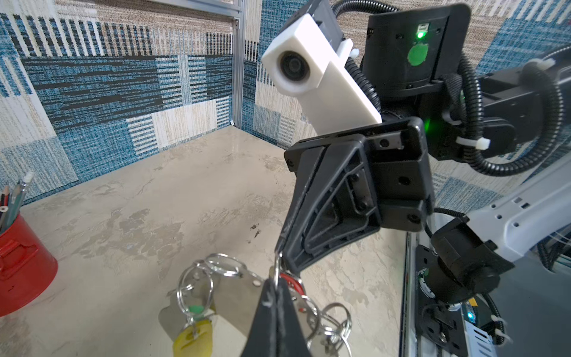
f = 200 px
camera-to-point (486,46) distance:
17.4 in.
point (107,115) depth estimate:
19.9 in.
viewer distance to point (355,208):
5.4 in.
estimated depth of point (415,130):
4.7 in.
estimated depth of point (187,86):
26.1 in.
